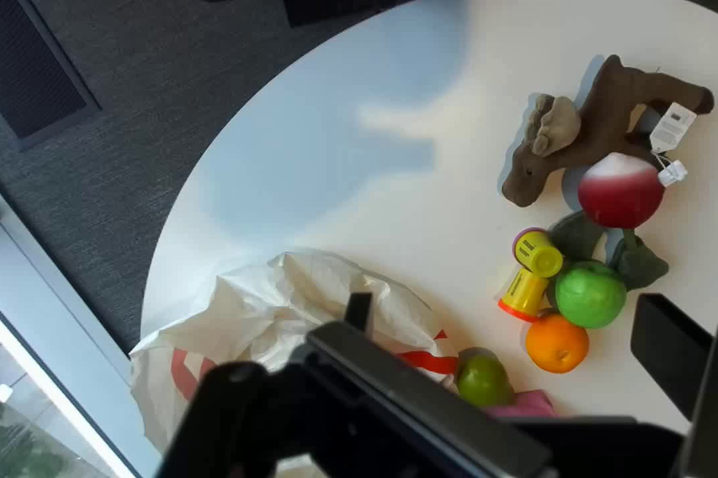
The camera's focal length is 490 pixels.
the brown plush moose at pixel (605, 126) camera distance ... 0.503 m.
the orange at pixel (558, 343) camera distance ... 0.580 m.
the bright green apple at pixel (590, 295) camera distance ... 0.541 m.
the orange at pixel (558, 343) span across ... 0.072 m.
